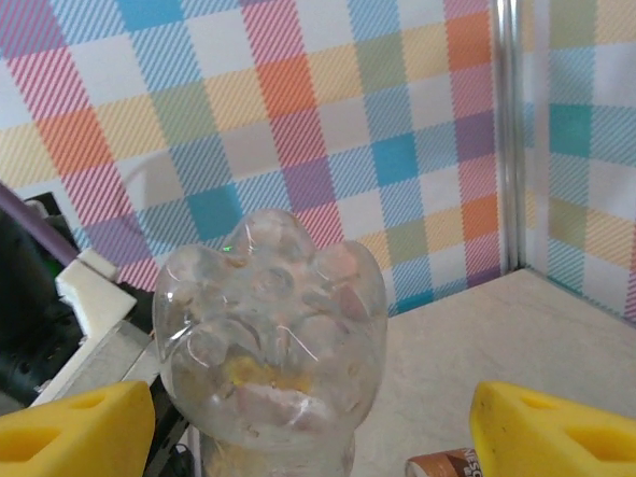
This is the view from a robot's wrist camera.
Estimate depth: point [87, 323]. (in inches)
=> 5.8 inches.
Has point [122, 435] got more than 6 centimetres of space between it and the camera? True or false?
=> True.
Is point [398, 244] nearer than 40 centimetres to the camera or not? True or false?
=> False.
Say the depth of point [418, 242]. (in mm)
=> 889 millimetres.
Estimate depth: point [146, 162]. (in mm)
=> 688 millimetres.
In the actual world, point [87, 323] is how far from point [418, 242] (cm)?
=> 79.7 centimetres.
